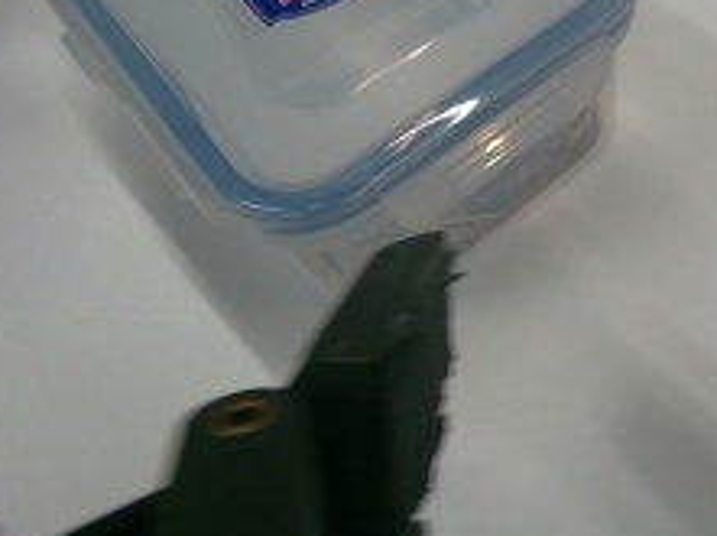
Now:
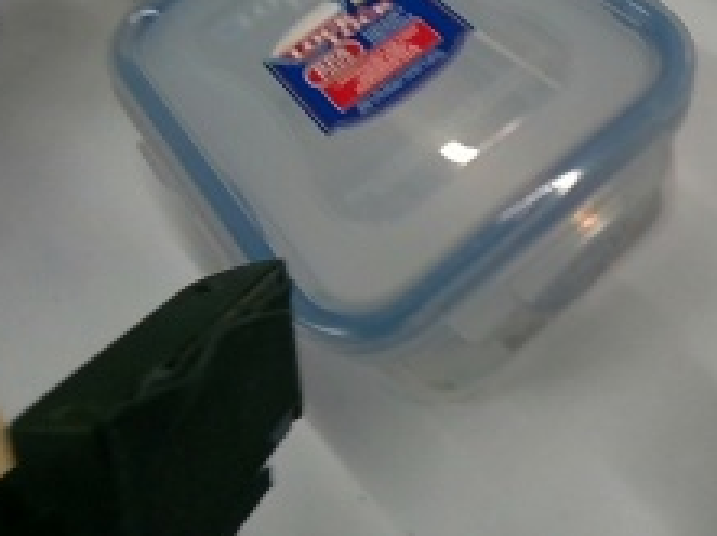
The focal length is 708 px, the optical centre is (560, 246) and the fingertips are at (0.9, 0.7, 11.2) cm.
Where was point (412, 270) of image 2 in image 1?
[350, 153]
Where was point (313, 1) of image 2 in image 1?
out of view
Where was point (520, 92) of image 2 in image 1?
out of view
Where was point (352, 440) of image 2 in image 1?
[264, 332]
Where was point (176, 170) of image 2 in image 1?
[103, 55]
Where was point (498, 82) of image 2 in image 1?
out of view
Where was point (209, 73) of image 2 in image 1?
out of view
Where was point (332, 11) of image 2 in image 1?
out of view
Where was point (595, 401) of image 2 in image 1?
[527, 312]
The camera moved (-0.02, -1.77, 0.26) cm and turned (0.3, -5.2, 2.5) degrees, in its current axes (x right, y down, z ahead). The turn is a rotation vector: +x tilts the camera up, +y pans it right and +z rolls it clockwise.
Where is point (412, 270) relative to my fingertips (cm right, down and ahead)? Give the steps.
Match in image 1: (350, 153)
Lens distortion: small
With the camera's turn undone = (350, 153) rotated by (-0.3, 5.2, -2.5) degrees = (415, 166)
Shift in y = 166 - 270 = -104 px
Pixels from centre = 166 - 246 = -80 px
Depth = (focal length * move down - pixels from centre * move ahead) / shift = (708 * (-1.77) - (-80) * 0.26) / (-104) = (-1253.16 - (-20.8)) / (-104) = -1232.36 / (-104) = 11.8 cm
Right of the camera = (x - centre x) * depth / focal length = (412 - 560) * 11.8 / 708 = -2.5 cm
Down from the camera = (y - centre y) * depth / focal length = (270 - 246) * 11.8 / 708 = 0.4 cm
Offset = (right, down, depth) - fingertips = (-2.5, 0.4, 11.8) - (0.9, 0.7, 11.2) = (-3.4, -0.3, 0.6) cm
If I closed now, would that point be between the fingertips? maybe
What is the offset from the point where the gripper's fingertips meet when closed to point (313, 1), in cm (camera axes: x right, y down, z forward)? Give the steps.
Match in image 1: out of view, so can't triangulate
Depth: about 15.7 cm
Right of the camera = (x - centre x) * depth / focal length = (313 - 560) * 15.7 / 708 = -5.5 cm
Down from the camera = (y - centre y) * depth / focal length = (1 - 246) * 15.7 / 708 = -5.4 cm
Offset = (right, down, depth) - fingertips = (-5.5, -5.4, 15.7) - (0.9, 0.7, 11.2) = (-6.4, -6.1, 4.5) cm
If I closed now, would that point be between the fingertips? no
